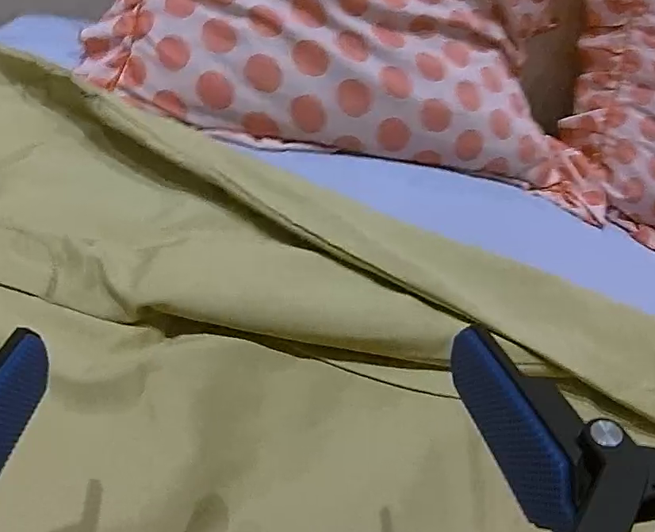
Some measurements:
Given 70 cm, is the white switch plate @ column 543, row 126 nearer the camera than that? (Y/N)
No white switch plate in view, so I can't say.
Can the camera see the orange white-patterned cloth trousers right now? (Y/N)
N
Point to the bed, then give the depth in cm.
column 528, row 205, 41 cm
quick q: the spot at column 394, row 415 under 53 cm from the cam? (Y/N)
Y
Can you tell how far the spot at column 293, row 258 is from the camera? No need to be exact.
Somewhere near 25 cm.
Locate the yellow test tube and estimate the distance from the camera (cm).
I can't find the yellow test tube in this picture.
